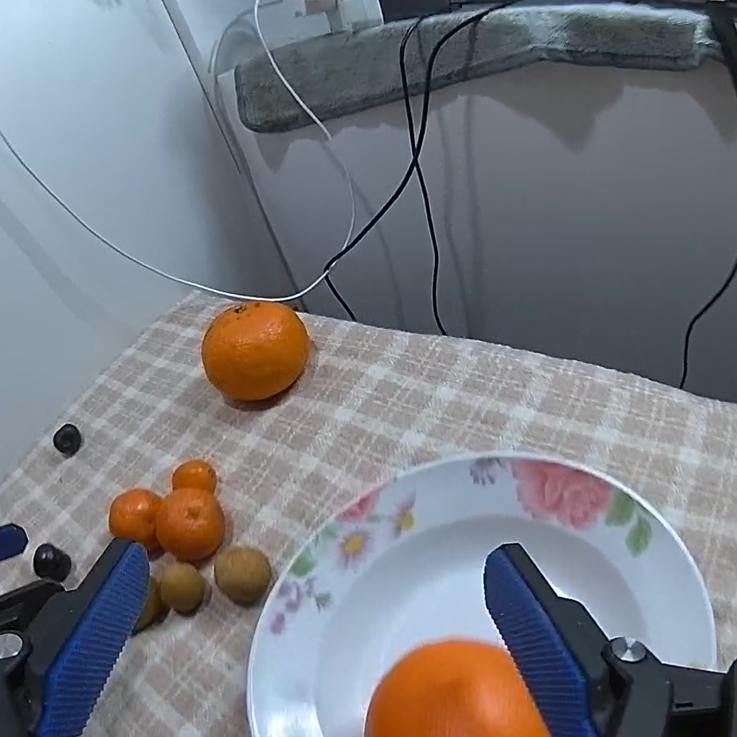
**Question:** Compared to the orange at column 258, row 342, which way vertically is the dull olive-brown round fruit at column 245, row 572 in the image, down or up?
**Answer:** Down

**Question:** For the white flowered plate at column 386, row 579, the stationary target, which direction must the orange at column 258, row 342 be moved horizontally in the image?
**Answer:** Right

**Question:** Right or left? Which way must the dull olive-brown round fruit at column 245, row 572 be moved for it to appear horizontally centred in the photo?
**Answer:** Right

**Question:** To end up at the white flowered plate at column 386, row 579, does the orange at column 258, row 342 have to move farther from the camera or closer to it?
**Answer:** Closer

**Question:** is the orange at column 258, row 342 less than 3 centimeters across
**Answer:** No

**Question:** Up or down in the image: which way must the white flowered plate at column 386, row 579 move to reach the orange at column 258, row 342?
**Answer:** Up

